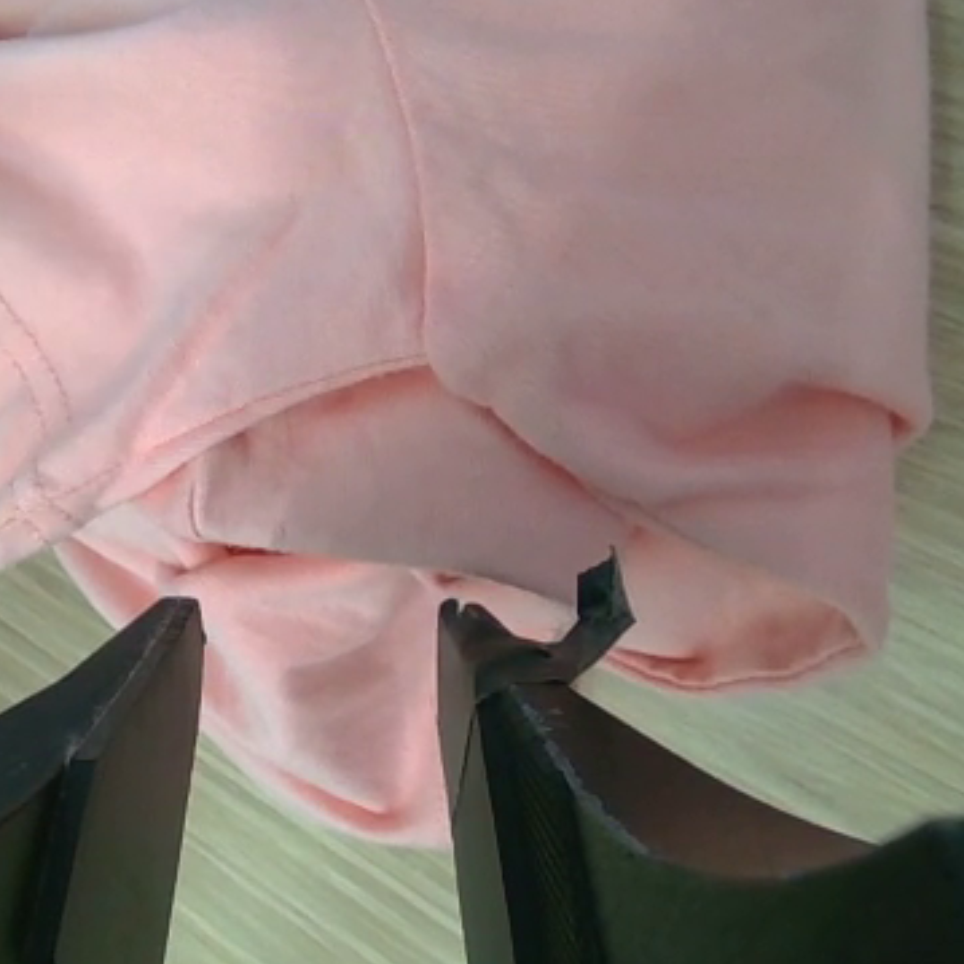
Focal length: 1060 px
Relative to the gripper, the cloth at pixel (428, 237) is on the right.
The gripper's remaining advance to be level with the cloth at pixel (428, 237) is 44 mm.
